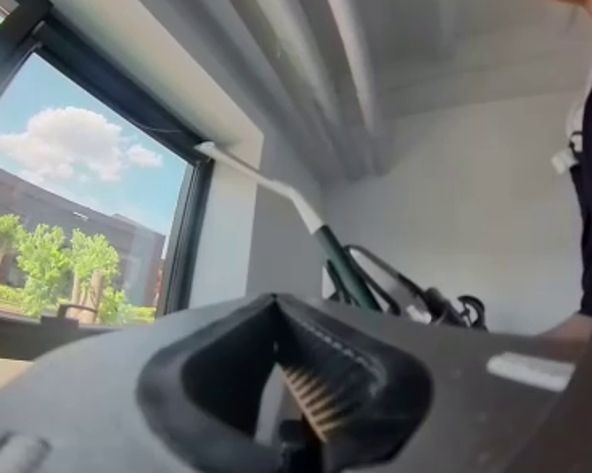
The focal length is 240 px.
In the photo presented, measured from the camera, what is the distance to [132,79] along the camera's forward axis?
1.673 feet

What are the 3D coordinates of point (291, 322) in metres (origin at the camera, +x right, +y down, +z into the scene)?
(-0.001, 0.035, 0.100)

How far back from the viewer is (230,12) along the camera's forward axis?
475 mm

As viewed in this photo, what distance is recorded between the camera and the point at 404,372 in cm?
5.9

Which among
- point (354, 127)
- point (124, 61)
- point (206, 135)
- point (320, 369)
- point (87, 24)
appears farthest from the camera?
point (354, 127)

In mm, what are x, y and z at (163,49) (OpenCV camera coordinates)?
(-318, -441, 420)

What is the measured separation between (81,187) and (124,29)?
0.49 m

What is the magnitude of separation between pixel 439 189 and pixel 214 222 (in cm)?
129.0

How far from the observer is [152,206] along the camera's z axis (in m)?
0.83

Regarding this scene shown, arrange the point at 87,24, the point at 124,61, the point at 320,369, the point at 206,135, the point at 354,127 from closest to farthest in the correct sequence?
the point at 320,369 < the point at 87,24 < the point at 124,61 < the point at 206,135 < the point at 354,127

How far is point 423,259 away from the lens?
1361mm

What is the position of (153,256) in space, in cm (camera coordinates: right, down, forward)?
(-53.4, 9.7, 85.2)

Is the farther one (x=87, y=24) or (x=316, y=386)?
(x=87, y=24)

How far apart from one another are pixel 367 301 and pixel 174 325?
0.647 ft

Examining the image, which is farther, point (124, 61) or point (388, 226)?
point (388, 226)

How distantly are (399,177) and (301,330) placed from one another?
1.57m

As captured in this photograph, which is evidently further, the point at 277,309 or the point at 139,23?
the point at 139,23

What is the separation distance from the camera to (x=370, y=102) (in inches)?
33.74

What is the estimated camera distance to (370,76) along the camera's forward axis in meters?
0.72

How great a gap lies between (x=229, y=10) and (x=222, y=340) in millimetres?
771

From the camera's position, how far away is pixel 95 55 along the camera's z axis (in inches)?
15.61

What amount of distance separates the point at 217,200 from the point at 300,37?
2.033ft

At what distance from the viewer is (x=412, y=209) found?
1.43m
